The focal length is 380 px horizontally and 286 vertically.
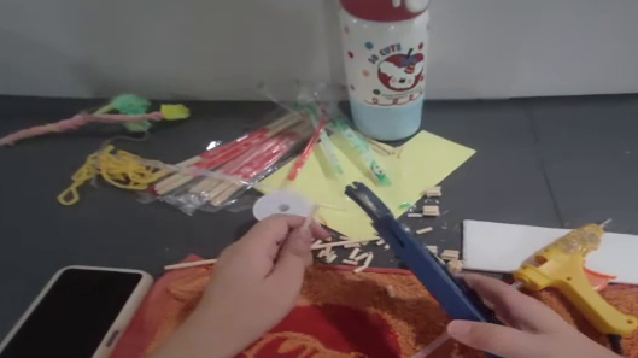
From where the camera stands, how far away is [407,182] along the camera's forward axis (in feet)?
1.36

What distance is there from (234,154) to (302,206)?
6.03 inches

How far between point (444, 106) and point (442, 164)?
0.463 feet

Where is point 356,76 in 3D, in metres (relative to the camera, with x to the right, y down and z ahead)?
(0.041, -0.122, 0.416)

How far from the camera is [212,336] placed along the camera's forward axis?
0.22m

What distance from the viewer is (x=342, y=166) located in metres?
0.43

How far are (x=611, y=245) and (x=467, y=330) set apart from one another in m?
0.21

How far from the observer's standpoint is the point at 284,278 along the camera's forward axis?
0.24m

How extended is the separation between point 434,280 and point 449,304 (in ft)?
0.07

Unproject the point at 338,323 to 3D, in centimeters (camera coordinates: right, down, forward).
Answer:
(1.3, 15.5, 29.4)

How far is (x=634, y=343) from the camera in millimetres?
228

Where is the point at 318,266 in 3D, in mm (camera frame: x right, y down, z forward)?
(-2, 103, 346)

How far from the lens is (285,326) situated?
0.30 m

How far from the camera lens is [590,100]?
0.50 m

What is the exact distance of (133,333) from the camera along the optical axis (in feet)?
1.05

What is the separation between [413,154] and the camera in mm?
451

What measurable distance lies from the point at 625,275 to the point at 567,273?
63 millimetres
